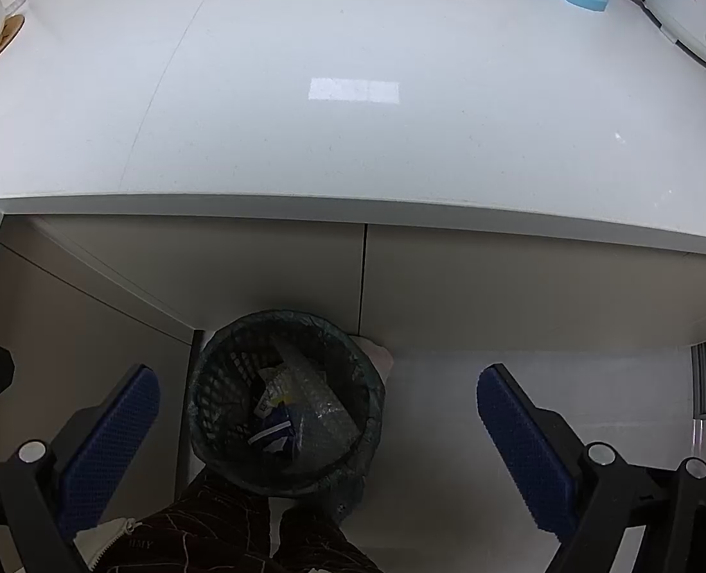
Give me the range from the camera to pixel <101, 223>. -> It's about 0.375 m away.
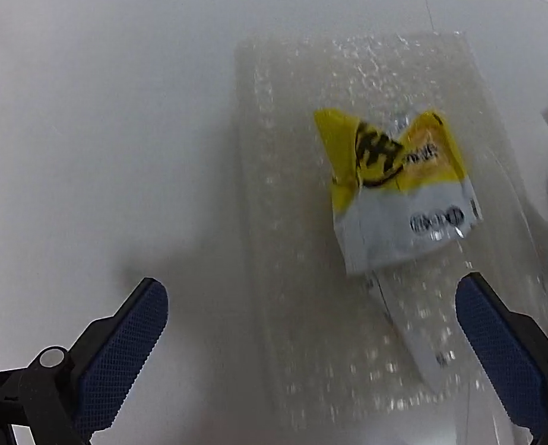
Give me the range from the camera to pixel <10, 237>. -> It's about 0.192 m away.
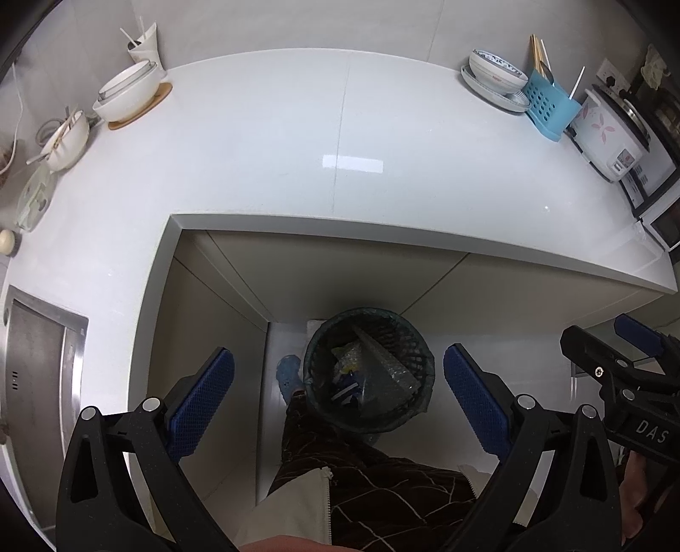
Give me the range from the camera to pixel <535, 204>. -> It's about 0.312 m away.
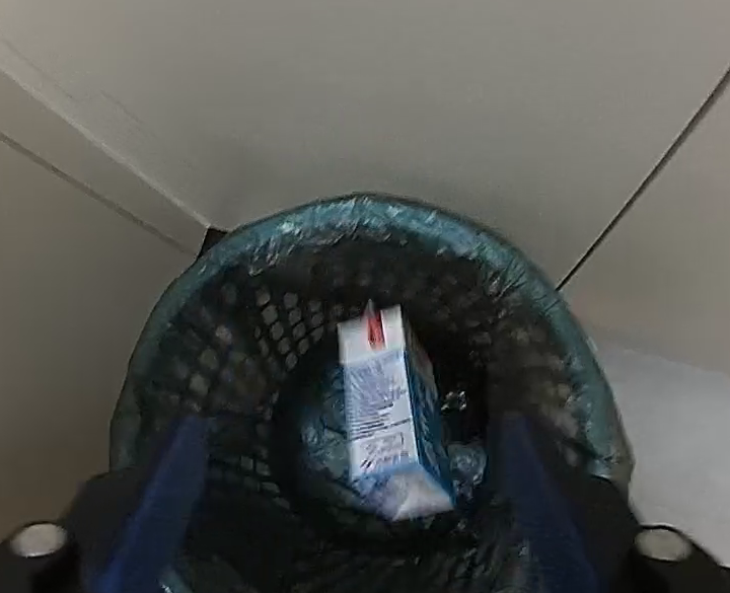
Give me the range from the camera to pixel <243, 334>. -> It's about 0.406 m away.
